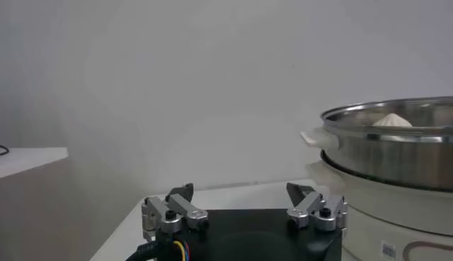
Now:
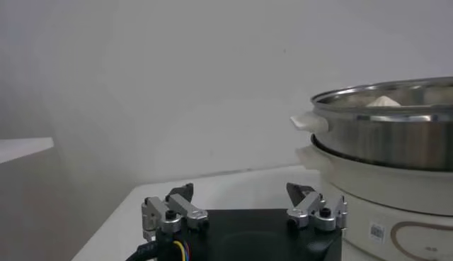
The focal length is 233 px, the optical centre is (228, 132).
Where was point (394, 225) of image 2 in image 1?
[407, 245]
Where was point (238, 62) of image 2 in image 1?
[247, 77]
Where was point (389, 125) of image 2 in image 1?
[400, 145]
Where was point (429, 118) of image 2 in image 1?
[440, 140]
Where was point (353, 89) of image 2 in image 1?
[363, 106]
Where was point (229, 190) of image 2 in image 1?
[237, 203]
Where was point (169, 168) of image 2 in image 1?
[177, 179]
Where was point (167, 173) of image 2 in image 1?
[175, 184]
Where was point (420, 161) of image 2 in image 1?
[433, 181]
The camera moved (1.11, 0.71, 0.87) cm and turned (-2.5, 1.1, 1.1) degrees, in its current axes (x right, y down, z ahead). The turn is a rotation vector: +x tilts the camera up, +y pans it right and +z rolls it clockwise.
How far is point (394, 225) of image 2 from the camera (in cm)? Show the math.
Match in image 1: (407, 245)
Lens distortion: small
Without the rotation = (407, 245) rotated by (2.5, -1.1, -1.1) degrees = (399, 228)
Shift in x = 399 - 394 = 5 px, too small to triangulate
Depth ~ 28.1 cm
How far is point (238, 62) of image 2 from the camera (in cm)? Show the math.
Match in image 1: (247, 77)
Lens distortion: small
Without the rotation = (247, 77) rotated by (2.5, -1.1, -1.1) degrees = (242, 66)
Shift in x = 242 - 238 = 4 px, too small to triangulate
Depth ~ 61.9 cm
